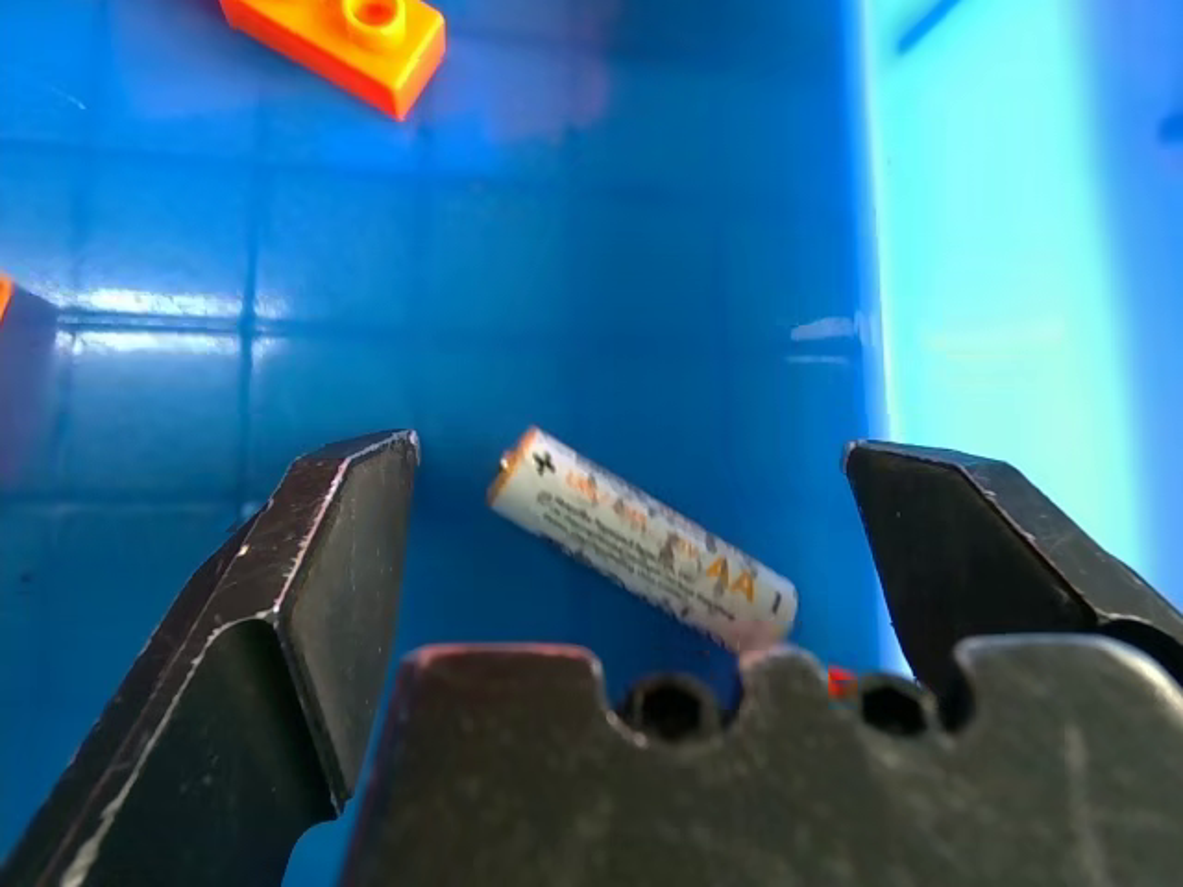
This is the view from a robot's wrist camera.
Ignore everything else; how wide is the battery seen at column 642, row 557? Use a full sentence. The battery seen at column 642, row 557 has a width of 0.5 inches.
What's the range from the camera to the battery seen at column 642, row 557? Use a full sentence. The battery seen at column 642, row 557 has a depth from the camera of 4.1 inches.
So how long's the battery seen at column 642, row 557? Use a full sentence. Physically, the battery seen at column 642, row 557 is about 2.0 inches in length.
